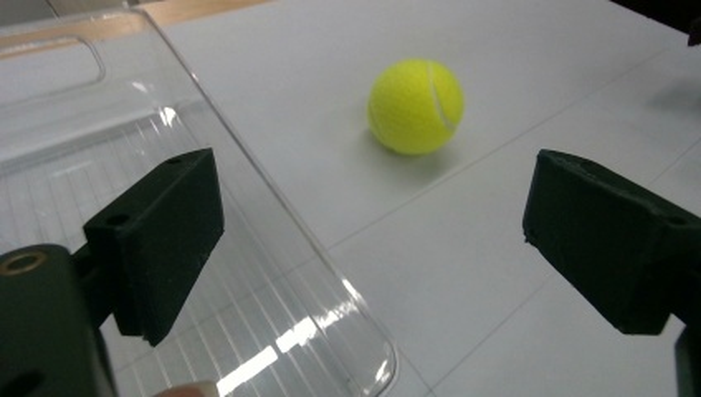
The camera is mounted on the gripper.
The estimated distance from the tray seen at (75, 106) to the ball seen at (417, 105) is 10.1 inches.
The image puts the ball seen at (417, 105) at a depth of 9.0 inches.
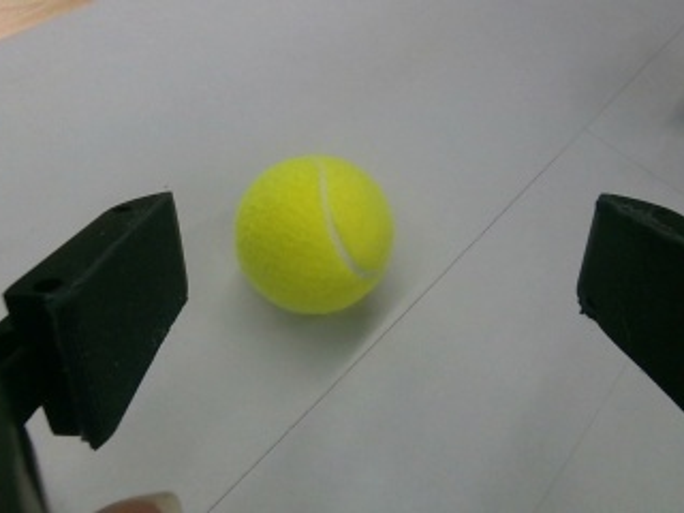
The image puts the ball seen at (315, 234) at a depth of 6.7 inches.
